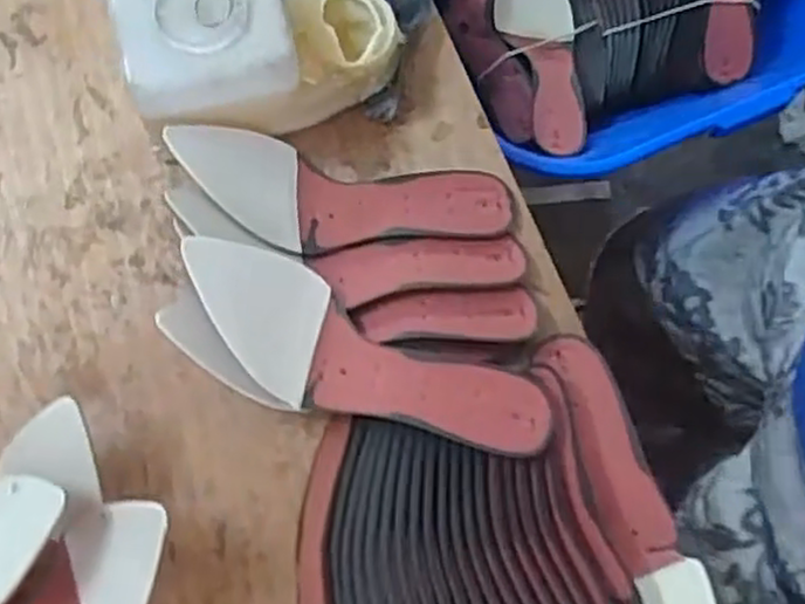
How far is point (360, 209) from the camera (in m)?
0.58
